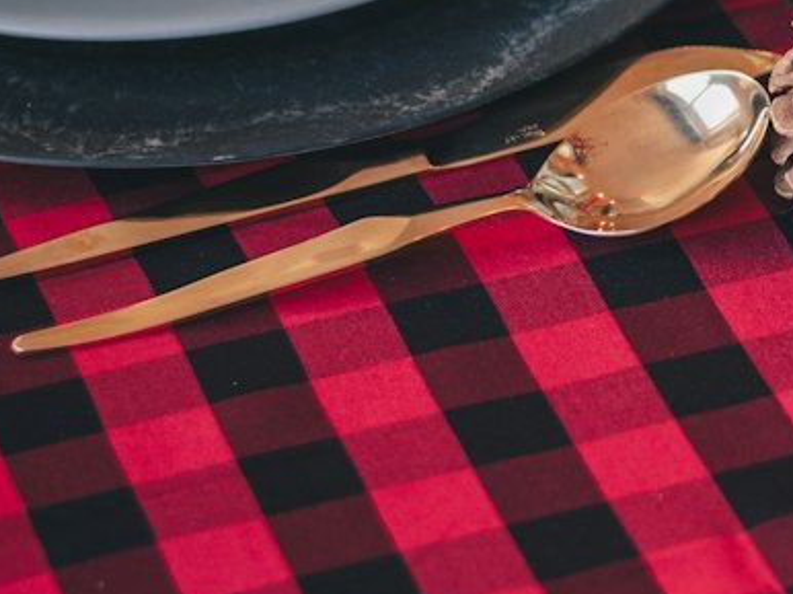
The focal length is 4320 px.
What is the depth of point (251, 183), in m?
1.06
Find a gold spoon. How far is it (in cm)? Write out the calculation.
Position in the image: (565, 190)
Edge pixels: (19, 348), (763, 116)
Apparent span = √((763 − 19)² + (348 − 116)²) = 779 px
Physical span ≈ 19.4 cm
Distance from the camera = focal length × physical span ÷ apparent span = 4320 × 19.4 ÷ 779 = 107.6 cm
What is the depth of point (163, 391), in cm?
101.8
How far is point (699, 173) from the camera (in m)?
1.07
